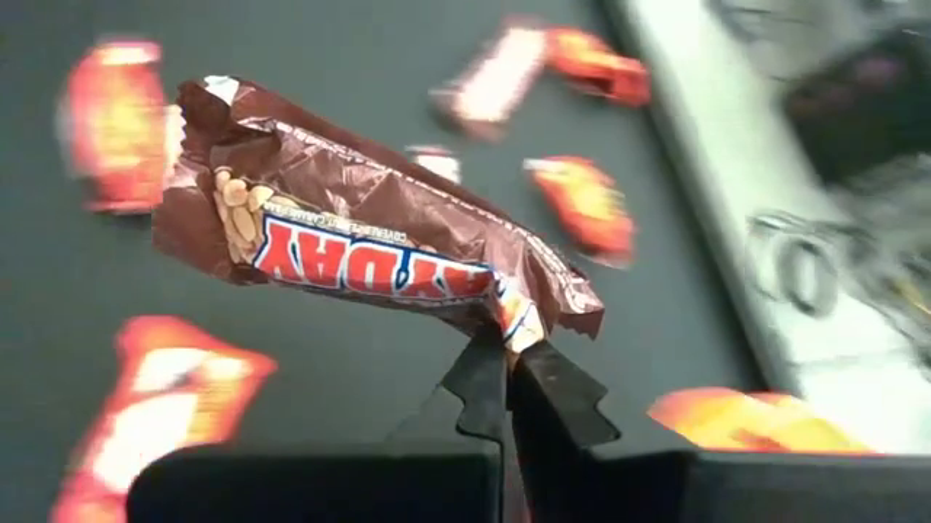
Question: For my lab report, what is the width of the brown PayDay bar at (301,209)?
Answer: Approximately 3.4 centimeters

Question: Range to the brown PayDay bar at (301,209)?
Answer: Approximately 10.0 centimeters

